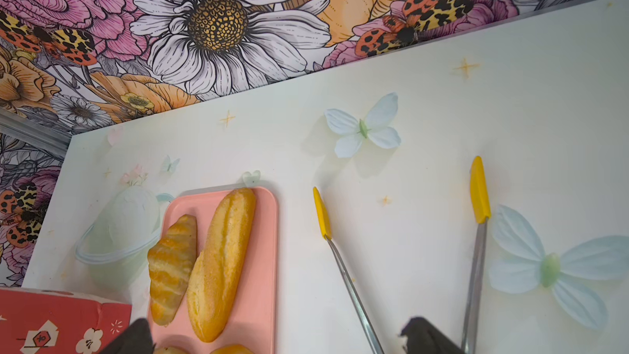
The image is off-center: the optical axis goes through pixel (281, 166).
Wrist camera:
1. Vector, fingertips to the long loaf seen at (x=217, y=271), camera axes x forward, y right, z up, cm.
(25.3, -8.3, -6.6)
